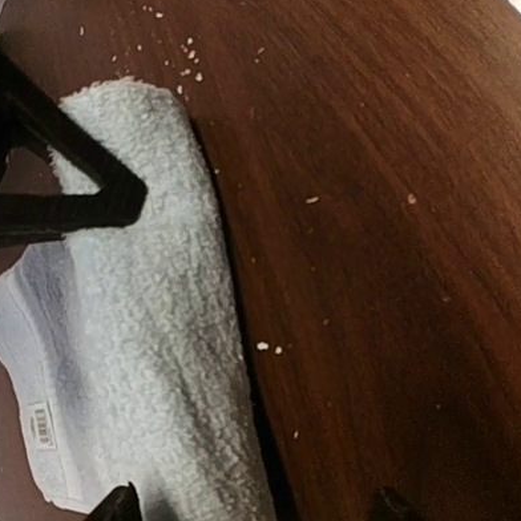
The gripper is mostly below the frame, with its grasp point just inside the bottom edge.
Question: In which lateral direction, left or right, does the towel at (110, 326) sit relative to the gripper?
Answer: left

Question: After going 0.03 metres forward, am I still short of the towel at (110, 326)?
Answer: yes

